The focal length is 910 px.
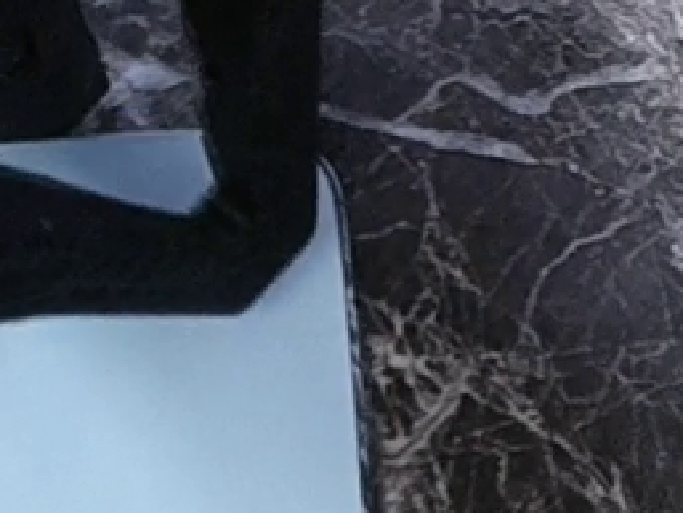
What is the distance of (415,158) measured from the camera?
0.447ft

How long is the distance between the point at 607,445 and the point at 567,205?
1.44 inches

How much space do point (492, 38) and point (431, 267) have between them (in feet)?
0.145

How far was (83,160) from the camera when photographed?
0.128 meters

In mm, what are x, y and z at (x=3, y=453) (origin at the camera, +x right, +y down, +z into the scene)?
(-43, 25, 108)

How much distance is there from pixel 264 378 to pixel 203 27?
0.052 meters

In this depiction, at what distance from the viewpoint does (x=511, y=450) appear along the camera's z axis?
4.69 inches

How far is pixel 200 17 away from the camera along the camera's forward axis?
7.8cm

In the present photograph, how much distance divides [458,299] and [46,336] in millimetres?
57

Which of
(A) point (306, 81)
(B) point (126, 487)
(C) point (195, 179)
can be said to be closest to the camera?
(A) point (306, 81)

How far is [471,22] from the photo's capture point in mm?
149

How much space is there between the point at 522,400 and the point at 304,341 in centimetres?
3.1

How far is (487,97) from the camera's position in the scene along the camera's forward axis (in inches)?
5.63

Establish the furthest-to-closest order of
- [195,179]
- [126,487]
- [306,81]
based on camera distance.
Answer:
1. [195,179]
2. [126,487]
3. [306,81]

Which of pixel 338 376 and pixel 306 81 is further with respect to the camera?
pixel 338 376

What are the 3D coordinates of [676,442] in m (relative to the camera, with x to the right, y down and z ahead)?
(0.048, 0.025, 0.123)

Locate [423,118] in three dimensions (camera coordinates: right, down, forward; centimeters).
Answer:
(1.3, -2.1, 14.0)

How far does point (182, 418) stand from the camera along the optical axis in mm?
113

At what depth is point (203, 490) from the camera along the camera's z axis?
0.360ft

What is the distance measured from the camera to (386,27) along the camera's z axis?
146mm

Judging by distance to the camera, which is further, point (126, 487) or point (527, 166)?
point (527, 166)

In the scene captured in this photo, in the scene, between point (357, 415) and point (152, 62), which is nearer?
point (357, 415)
